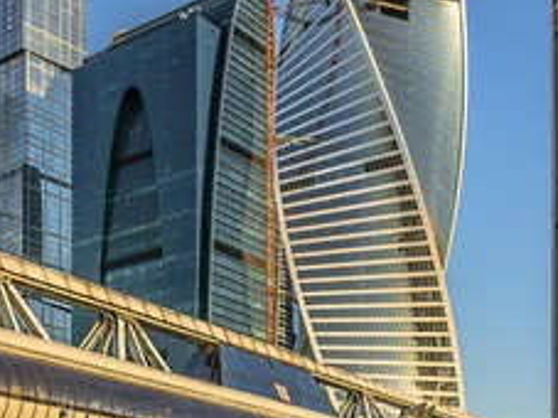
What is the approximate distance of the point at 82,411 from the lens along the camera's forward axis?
5420cm

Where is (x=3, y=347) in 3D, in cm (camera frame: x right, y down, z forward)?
(-1037, 524, 5197)

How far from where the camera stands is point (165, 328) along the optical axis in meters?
69.0

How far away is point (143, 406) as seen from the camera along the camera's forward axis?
192ft

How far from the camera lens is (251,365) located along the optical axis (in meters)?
75.1

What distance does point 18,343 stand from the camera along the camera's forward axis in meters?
52.7

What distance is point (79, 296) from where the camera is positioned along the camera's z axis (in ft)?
202

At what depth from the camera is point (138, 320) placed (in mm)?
66334

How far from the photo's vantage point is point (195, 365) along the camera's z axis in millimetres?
72887

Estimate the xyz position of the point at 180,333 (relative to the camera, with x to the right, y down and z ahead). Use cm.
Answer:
(-497, 628, 7040)

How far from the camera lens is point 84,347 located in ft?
192

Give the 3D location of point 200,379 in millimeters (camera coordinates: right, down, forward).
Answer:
(-3927, 8547, 69584)
